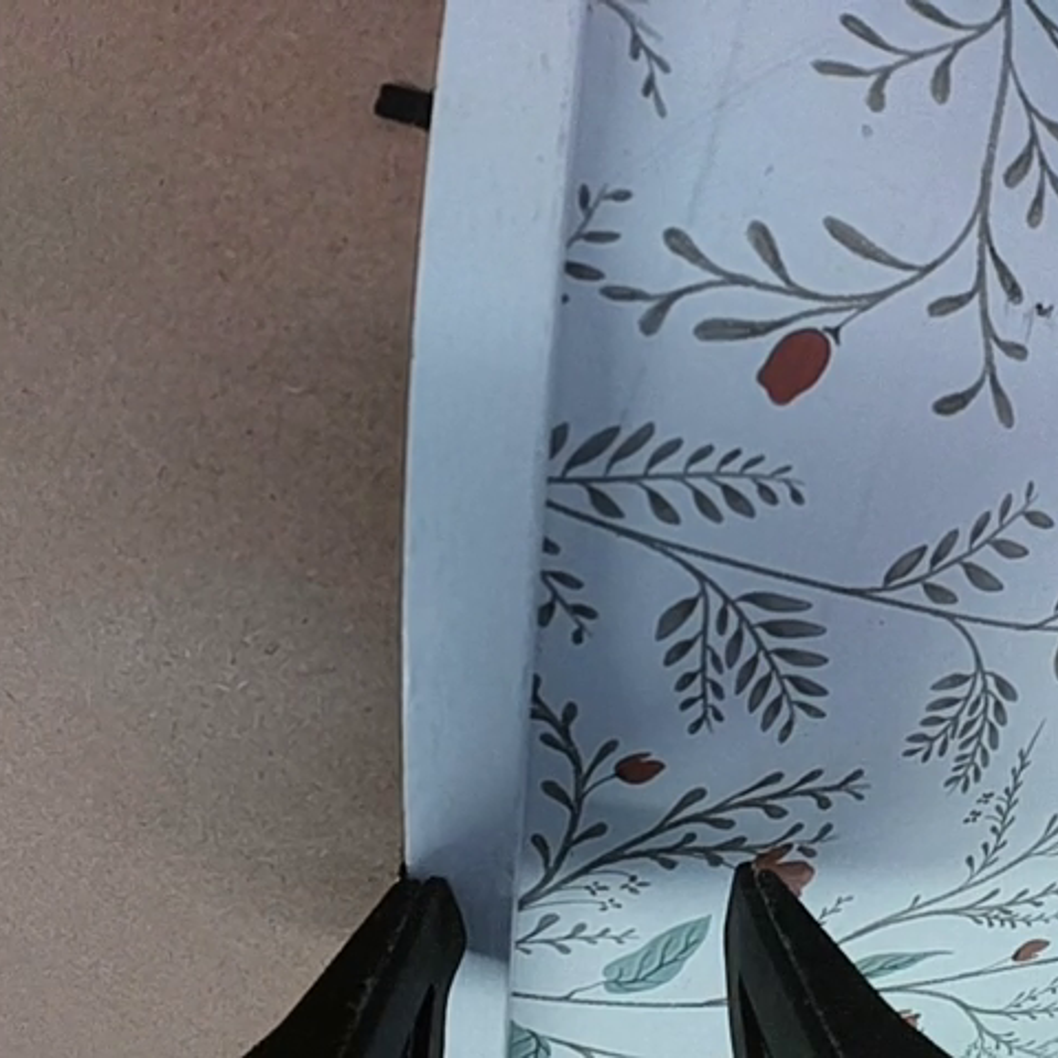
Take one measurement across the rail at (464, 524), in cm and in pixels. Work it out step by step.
Actual span ≈ 1.5 cm
Endpoints: (404, 520), (538, 530)
Span in pixels = √((538 − 404)² + (530 − 520)²) = 134 px
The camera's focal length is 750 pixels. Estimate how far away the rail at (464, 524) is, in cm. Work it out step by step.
Depth = focal length × actual span ÷ span in pixels = 750 × 1.5 ÷ 134 = 8.4 cm
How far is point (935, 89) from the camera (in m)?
0.082
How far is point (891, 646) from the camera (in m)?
0.100
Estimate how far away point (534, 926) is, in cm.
11.3
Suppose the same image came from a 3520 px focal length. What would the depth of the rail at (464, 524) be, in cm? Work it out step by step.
Depth = focal length × actual span ÷ span in pixels = 3520 × 1.5 ÷ 134 = 39.4 cm
